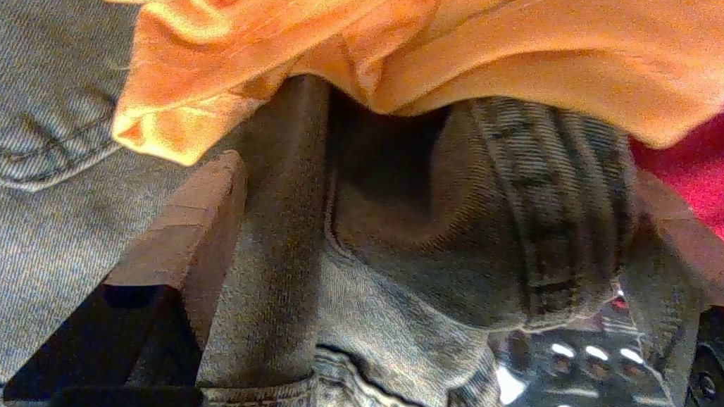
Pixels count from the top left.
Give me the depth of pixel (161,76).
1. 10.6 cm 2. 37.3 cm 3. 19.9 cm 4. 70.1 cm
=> 1.
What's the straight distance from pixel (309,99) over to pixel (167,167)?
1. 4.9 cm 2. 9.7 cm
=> 1.
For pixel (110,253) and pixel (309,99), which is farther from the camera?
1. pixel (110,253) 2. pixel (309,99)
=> 1.
